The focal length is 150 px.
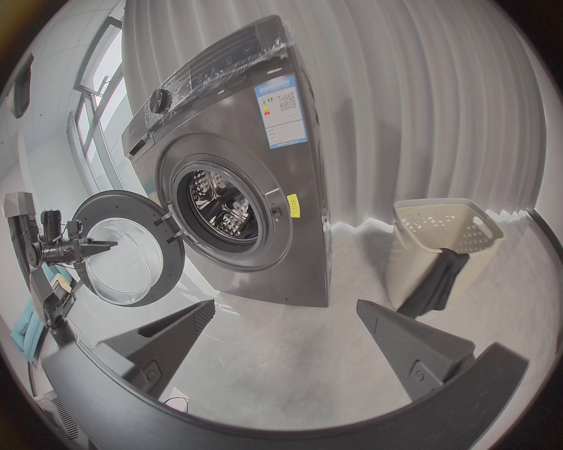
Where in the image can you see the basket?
(439, 235)

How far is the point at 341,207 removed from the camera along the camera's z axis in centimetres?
92.1

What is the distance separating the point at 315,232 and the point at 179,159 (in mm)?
384

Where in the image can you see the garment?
(436, 284)

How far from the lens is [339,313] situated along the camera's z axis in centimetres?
53.2

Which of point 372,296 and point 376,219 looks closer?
point 372,296

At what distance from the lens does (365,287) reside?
0.59 m

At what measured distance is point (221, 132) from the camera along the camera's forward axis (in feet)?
0.83

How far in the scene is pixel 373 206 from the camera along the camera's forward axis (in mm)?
877

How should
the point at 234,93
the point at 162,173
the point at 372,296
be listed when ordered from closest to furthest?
the point at 234,93, the point at 162,173, the point at 372,296

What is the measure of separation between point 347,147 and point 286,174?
0.59 metres

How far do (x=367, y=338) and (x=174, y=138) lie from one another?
2.741ft

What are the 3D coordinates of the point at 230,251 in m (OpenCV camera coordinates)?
(-0.173, 0.093, 0.502)

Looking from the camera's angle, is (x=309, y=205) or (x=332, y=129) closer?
(x=309, y=205)

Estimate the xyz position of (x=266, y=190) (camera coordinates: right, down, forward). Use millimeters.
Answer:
(-33, -73, 318)

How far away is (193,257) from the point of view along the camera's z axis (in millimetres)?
589

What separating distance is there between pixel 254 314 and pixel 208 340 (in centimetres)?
24.6

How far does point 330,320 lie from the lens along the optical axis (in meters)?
0.52

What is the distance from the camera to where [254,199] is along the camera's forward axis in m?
0.33

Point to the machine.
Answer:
(235,194)
